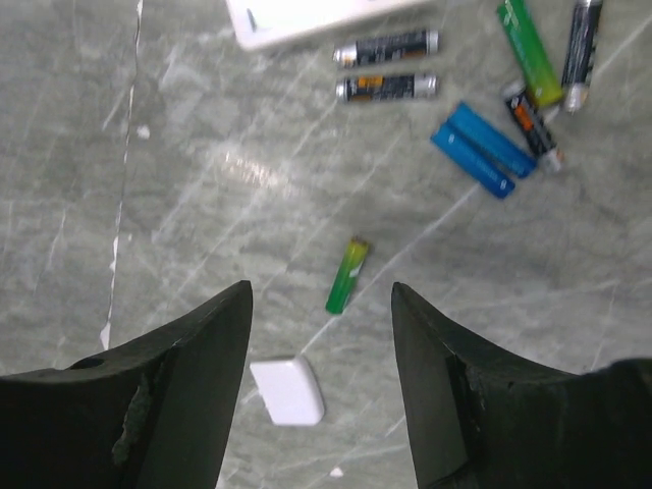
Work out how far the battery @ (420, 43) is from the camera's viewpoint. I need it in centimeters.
approximately 16.2 centimeters
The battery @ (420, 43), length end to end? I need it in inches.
approximately 1.7 inches
